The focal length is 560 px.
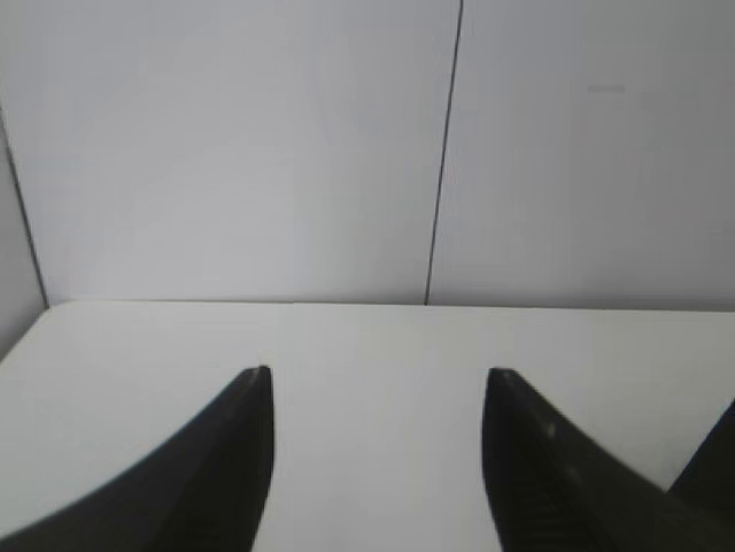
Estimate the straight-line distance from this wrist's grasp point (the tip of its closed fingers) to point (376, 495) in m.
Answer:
0.288

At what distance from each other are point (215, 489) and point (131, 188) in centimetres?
51.0

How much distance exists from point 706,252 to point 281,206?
17.03 inches

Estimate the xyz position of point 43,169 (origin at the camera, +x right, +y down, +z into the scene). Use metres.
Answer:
(-0.301, -0.081, 0.529)

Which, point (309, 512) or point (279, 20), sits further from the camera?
point (279, 20)

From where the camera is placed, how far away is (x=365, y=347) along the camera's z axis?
520 millimetres

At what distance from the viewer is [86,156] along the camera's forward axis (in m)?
0.524

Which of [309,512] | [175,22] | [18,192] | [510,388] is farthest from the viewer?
[18,192]

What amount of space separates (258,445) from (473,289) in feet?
1.683

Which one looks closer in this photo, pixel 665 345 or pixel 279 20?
pixel 279 20

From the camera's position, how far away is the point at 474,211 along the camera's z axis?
55.8cm

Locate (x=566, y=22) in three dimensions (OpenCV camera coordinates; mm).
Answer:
(167, -197, 479)

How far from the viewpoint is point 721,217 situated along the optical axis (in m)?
0.563

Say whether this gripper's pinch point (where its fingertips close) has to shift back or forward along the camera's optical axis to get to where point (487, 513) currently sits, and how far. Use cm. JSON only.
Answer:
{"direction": "forward", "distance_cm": 25.0}

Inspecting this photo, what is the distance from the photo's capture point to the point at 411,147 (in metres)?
0.525

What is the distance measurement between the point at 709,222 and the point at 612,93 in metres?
0.174

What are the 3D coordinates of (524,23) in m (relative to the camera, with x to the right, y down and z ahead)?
(0.131, -0.196, 0.478)

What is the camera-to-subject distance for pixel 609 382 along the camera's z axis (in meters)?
0.491

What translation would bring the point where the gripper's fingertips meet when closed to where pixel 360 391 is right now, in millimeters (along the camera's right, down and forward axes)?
(-9, 80, 348)

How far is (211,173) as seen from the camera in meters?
0.533

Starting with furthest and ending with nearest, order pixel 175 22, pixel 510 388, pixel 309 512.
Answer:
pixel 175 22 → pixel 309 512 → pixel 510 388

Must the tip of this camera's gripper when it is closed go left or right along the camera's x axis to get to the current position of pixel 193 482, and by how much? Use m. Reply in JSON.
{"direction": "left", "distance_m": 0.025}

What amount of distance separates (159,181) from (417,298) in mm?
284

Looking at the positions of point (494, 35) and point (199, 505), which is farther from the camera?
point (494, 35)

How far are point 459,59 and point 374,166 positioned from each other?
0.120 meters

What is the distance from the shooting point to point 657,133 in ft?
1.716

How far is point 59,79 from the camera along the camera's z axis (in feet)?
1.612
